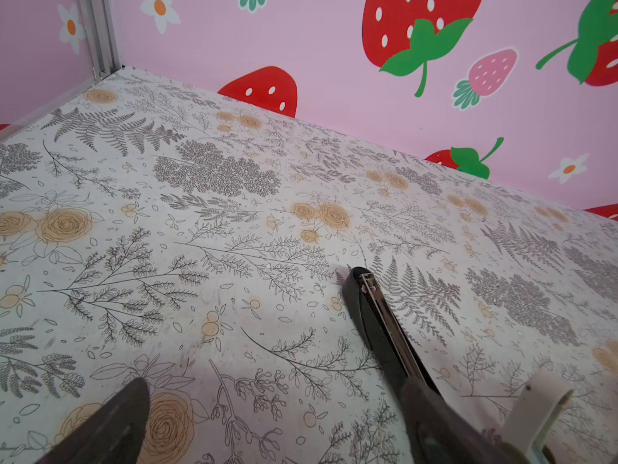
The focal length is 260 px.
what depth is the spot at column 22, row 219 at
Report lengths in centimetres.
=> 19.3 cm
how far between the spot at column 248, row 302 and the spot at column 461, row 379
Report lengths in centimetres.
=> 19.9 cm
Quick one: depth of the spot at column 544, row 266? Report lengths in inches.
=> 16.7 in
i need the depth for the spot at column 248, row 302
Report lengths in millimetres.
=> 218 mm
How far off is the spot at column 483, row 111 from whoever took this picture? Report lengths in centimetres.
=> 53.7 cm
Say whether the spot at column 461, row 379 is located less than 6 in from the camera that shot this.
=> nope
